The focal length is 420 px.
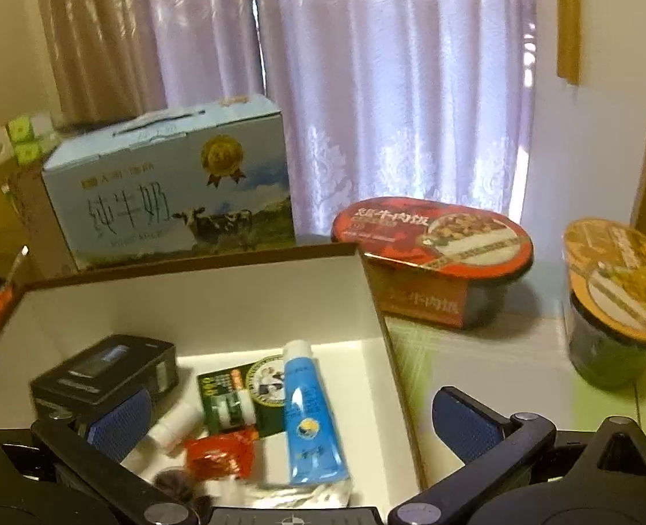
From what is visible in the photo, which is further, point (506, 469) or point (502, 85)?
point (502, 85)

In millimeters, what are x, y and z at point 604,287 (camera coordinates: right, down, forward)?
(256, 19, 330)

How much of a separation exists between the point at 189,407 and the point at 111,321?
4.93 inches

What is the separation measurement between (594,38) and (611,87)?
0.121 meters

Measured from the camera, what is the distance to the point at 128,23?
125.5 cm

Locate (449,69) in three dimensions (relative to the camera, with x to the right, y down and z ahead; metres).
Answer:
(0.367, -0.552, 1.113)

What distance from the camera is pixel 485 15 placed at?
0.992 metres

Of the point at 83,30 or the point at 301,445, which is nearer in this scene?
the point at 301,445

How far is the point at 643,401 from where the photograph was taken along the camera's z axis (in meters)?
0.316

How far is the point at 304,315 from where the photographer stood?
0.404 m

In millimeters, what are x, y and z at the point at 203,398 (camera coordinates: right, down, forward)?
(-108, 123, 369)

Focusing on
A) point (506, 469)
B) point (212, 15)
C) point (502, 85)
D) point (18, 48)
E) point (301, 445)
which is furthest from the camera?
point (18, 48)

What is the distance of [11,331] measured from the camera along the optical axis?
0.326 m

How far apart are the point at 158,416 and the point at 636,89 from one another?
2.204 ft

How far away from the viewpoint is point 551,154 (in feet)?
3.022

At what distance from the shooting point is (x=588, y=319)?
12.26 inches

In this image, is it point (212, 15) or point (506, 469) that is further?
point (212, 15)

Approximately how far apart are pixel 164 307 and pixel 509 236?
345 mm

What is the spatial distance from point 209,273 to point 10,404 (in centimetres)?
22.9

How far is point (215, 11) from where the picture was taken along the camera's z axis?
1.195 m

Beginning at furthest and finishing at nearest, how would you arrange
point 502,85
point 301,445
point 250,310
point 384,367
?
1. point 502,85
2. point 250,310
3. point 301,445
4. point 384,367

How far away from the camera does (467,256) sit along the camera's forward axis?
1.259 feet

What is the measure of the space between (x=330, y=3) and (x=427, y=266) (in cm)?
107.9
